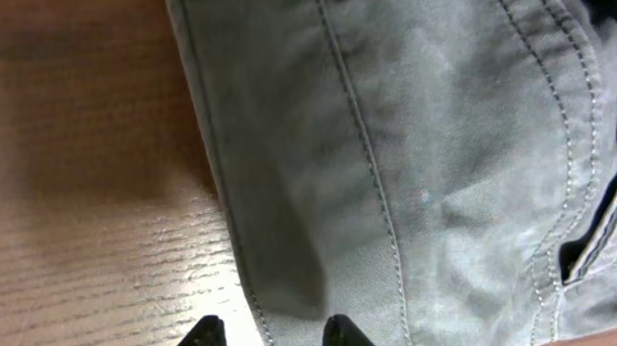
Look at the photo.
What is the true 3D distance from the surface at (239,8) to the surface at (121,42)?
~0.034m.
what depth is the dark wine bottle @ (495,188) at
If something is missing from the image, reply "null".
null
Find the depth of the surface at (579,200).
~0.142m.
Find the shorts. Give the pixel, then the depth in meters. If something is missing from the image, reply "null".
(440,150), 0.121m
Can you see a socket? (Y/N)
N.
